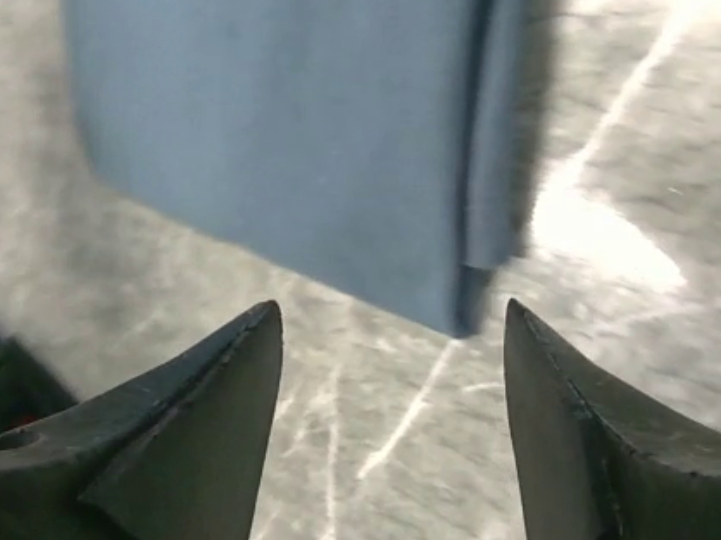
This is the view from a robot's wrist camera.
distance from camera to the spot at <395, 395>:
0.27 m.
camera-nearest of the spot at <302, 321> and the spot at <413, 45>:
The spot at <413, 45>.
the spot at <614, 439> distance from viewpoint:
0.08 m.
